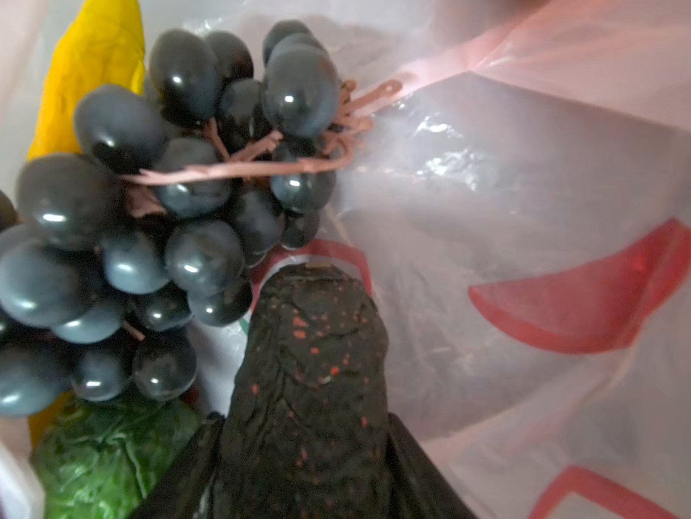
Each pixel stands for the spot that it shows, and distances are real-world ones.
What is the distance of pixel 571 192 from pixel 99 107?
0.424ft

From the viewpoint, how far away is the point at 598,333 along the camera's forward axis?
0.103 meters

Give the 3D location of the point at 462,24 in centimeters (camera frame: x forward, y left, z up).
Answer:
(9.9, -3.6, 7.0)

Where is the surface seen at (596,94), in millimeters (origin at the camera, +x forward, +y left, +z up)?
(98, -73, 46)

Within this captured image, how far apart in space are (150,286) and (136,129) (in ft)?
0.111

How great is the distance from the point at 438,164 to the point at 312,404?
8.1 cm

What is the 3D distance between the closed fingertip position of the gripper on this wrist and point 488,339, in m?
0.068

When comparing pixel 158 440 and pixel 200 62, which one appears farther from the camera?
pixel 158 440

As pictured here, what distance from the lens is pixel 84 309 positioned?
6.0cm

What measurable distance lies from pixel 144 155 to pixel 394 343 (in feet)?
0.310

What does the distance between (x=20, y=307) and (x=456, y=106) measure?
0.416 feet

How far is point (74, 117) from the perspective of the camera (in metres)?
0.055

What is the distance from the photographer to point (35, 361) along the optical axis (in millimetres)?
64

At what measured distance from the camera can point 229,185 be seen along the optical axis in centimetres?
6.8

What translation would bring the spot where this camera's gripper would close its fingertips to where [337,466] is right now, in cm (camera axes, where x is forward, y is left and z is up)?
(-3.0, -1.3, 0.8)

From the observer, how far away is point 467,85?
10.0cm

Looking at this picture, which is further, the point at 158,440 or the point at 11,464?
the point at 158,440

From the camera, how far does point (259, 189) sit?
0.243 feet

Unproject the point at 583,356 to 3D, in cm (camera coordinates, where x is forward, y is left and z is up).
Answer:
(10.4, -7.4, -2.9)

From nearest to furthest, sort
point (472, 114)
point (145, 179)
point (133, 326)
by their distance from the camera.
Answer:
1. point (145, 179)
2. point (133, 326)
3. point (472, 114)

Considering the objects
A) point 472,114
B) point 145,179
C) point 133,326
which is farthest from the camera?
point 472,114

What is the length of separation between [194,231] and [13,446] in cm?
8.2

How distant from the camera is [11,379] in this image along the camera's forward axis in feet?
0.199

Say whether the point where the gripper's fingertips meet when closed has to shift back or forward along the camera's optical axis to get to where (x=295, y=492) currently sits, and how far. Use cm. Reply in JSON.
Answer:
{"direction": "back", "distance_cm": 3.3}

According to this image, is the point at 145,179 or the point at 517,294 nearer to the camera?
the point at 145,179

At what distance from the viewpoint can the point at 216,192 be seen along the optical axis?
6.4 centimetres

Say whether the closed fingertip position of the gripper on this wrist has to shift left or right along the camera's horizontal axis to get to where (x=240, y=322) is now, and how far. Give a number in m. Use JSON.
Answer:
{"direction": "left", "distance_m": 0.029}
